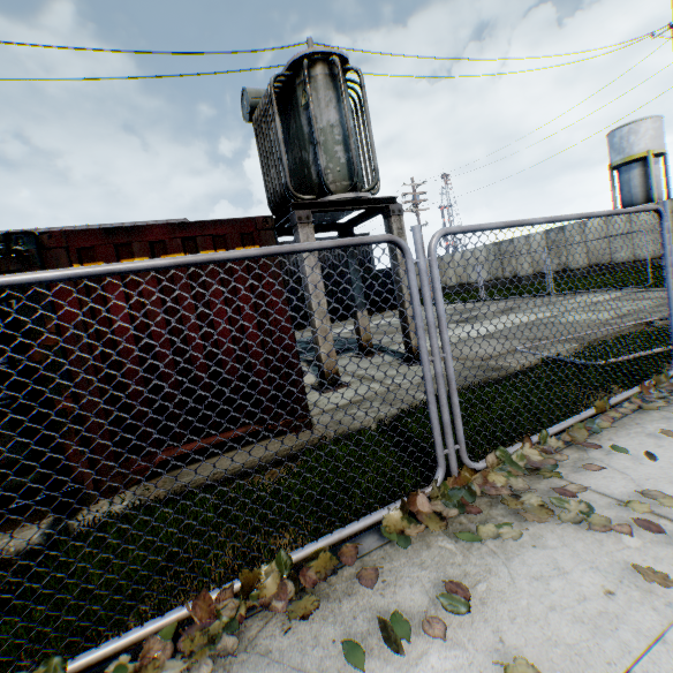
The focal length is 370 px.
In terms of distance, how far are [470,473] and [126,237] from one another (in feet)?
14.2

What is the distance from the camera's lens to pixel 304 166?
7.74 meters

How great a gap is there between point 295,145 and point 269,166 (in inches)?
29.3

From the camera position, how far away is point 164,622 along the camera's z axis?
210cm

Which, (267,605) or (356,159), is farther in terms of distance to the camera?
(356,159)

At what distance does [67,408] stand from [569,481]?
16.1 ft

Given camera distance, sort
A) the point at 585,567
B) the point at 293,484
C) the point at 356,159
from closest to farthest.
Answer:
the point at 585,567
the point at 293,484
the point at 356,159

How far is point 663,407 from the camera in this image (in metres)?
4.05

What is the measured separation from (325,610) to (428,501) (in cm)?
108

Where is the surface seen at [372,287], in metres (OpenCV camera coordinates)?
(2.46, -3.41, 25.14)

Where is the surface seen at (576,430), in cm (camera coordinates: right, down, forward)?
(233, 90, 365)

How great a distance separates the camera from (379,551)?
262 centimetres

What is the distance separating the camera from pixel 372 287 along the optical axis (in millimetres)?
25138

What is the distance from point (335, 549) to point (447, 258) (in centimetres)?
3311

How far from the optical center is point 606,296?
44.5 ft

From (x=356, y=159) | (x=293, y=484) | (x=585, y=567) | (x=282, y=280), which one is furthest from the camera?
(x=356, y=159)

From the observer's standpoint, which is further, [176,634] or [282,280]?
[282,280]

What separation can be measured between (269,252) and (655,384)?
4.70 m

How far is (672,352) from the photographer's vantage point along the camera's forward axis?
15.1 ft

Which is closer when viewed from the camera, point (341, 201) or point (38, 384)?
point (38, 384)

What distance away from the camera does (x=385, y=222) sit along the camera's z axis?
798 cm

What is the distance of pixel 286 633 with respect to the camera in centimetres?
211

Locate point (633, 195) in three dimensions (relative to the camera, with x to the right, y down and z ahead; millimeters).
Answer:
(27933, -13395, 34819)
